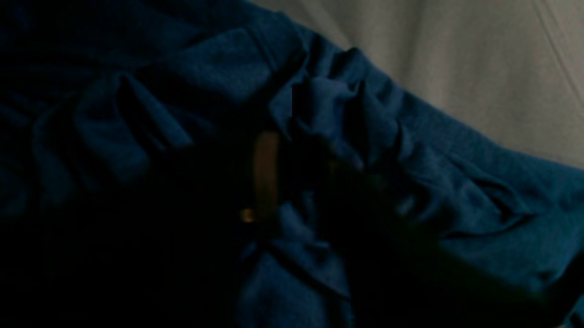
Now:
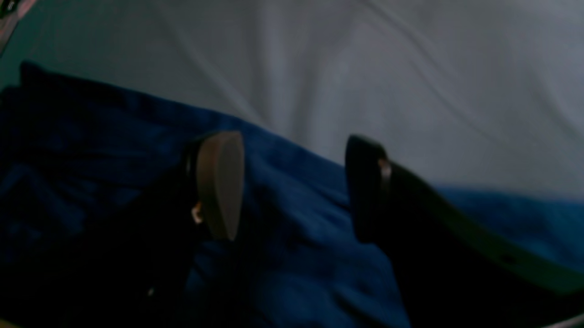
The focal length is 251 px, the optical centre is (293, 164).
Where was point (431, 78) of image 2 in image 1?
[554, 13]
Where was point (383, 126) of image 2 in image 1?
[498, 67]
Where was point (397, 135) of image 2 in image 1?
[512, 80]
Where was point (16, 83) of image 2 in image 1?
out of view
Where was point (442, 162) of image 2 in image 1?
[554, 120]
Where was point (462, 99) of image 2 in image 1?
[581, 47]
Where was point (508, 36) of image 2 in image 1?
out of view
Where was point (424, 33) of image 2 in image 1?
out of view
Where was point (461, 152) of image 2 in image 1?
[572, 111]
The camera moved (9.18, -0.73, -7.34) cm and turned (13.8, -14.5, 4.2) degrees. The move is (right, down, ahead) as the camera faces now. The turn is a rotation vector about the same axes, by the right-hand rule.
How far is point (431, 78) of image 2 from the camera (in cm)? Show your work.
Match in image 1: (554, 13)
Lens distortion: too large to triangulate
Estimated depth ≈ 21.1 cm
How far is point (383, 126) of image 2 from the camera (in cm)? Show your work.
Match in image 1: (498, 67)
Lens distortion: small
Corrected for the turn = (498, 67) rotated by (-13.8, 14.5, -4.2) degrees = (601, 95)
Shift in x = 601 − 383 = 218 px
Pixels from centre = 601 − 293 = 308 px
Depth = (focal length × move right − pixels from centre × move ahead) ÷ shift = (251 × 9.18 − 308 × (-7.34)) ÷ 218 = (2304.18 − (-2260.72)) ÷ 218 = 4564.9 ÷ 218 = 20.9 cm
